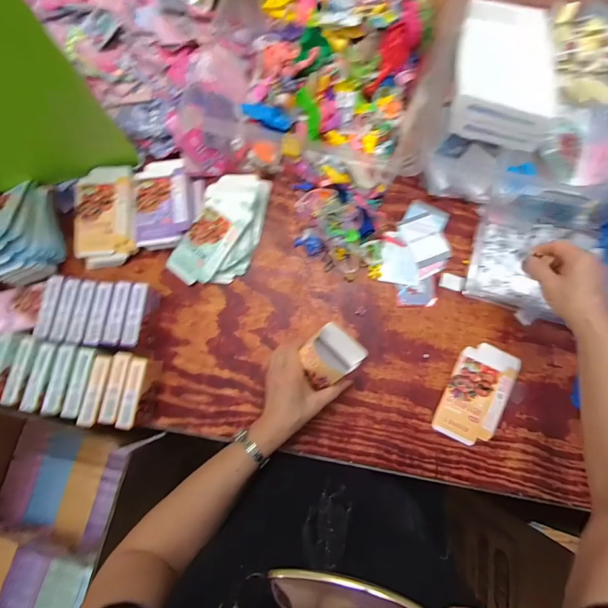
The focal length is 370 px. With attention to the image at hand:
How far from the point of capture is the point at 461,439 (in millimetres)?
545

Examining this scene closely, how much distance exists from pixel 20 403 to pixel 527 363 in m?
0.752

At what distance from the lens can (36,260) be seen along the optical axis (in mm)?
591

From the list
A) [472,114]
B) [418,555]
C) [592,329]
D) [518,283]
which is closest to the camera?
[592,329]

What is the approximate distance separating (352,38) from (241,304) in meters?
0.503

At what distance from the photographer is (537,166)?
22.82 inches

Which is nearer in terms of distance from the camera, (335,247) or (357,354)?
(357,354)

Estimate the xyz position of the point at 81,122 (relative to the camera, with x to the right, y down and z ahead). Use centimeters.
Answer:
(-57.2, -46.7, 95.5)

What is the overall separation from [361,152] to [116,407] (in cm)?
55.3

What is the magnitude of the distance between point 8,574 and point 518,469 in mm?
891

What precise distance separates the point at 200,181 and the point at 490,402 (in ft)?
1.952

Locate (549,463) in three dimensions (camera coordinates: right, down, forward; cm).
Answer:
(35.8, 23.3, 54.0)

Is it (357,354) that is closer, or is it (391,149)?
(357,354)

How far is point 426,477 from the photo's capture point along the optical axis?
1.777 feet

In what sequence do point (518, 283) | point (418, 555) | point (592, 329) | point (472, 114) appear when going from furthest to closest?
1. point (518, 283)
2. point (472, 114)
3. point (418, 555)
4. point (592, 329)

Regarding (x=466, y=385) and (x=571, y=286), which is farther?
(x=466, y=385)

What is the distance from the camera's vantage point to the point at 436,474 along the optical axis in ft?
1.769

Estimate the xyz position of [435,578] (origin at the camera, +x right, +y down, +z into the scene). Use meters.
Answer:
(0.162, 0.337, 0.455)

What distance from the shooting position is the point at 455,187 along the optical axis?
2.010 ft

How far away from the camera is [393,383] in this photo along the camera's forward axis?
565 mm

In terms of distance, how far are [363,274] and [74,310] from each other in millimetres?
444

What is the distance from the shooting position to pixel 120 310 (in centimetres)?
54.3

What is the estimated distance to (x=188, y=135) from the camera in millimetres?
608
